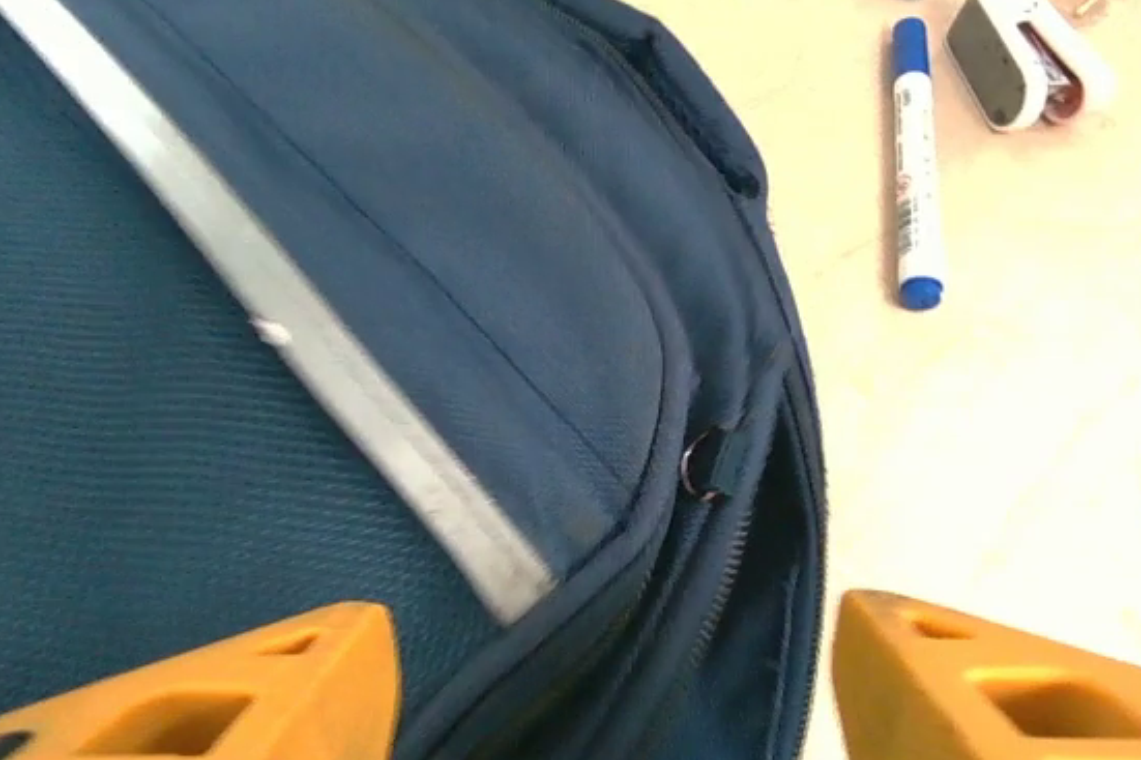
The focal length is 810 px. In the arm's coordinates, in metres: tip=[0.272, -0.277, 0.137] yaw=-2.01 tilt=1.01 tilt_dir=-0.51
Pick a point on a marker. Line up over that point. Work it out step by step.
Marker: at (914, 102)
Going straight down, the gripper lands at: (553, 736)
Error right in the picture ~ 0.129 m
Error up in the picture ~ 0.217 m
Picture right, in the arm's axes = (cos(yaw), sin(yaw)) = (cos(-2.01), sin(-2.01)) = (-0.425, -0.905)
Picture up, in the arm's axes = (-sin(yaw), cos(yaw)) = (0.905, -0.425)
Move = error right * picture right + error up * picture up = 0.129 * (-0.425, -0.905) + 0.217 * (0.905, -0.425) = (0.142, -0.209) m
Target = tip + move = (0.272, -0.277) + (0.142, -0.209) = (0.414, -0.486) m
Length of the move = sqrt(0.142**2 + (-0.209)**2) = 0.253 m
Already lined up (within 0.02 m)? 0.253 >= 0.02, so no
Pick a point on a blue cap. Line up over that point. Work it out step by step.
Blue cap: at (910, 32)
Going straight down, the gripper lands at: (553, 736)
Error right in the picture ~ 0.134 m
Error up in the picture ~ 0.255 m
Picture right, in the arm's axes = (cos(yaw), sin(yaw)) = (cos(-2.01), sin(-2.01)) = (-0.425, -0.905)
Picture up, in the arm's axes = (-sin(yaw), cos(yaw)) = (0.905, -0.425)
Move = error right * picture right + error up * picture up = 0.134 * (-0.425, -0.905) + 0.255 * (0.905, -0.425) = (0.174, -0.230) m
Target = tip + move = (0.272, -0.277) + (0.174, -0.230) = (0.446, -0.507) m
Length of the move = sqrt(0.174**2 + (-0.230)**2) = 0.288 m
Already lined up (within 0.02 m)? 0.288 >= 0.02, so no
